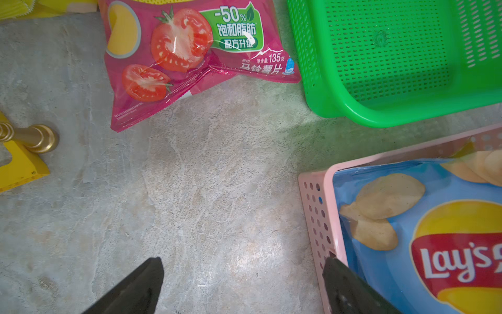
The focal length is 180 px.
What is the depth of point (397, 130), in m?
0.293
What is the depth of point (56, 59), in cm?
20.7
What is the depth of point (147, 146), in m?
0.222
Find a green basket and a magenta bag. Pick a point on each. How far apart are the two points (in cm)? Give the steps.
Green basket: pixel (398, 62), depth: about 29.9 cm
Magenta bag: pixel (178, 47), depth: about 14.9 cm
Gap across the image: about 32.6 cm
Depth gap = 29.9 - 14.9 = 15.0 cm
Total distance = sqrt(gap across the image^2 + depth gap^2) = sqrt(32.6^2 + 15.0^2) = 35.9 cm
